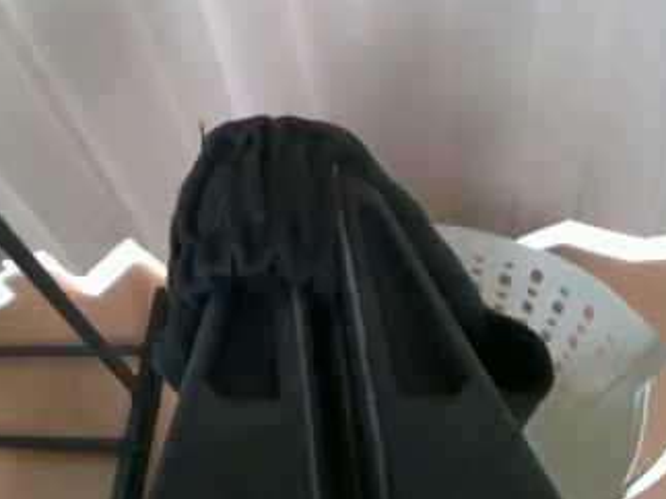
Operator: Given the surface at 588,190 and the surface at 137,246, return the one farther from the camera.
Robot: surface at 137,246
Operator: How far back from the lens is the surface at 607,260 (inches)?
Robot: 46.7
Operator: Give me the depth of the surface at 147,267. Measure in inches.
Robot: 50.6
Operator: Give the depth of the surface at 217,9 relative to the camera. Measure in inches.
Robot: 30.0
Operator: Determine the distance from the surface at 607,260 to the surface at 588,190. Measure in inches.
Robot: 6.7
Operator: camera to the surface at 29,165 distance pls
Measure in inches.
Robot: 39.9
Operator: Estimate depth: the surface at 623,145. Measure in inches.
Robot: 38.5
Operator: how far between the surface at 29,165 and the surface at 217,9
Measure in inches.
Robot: 17.7
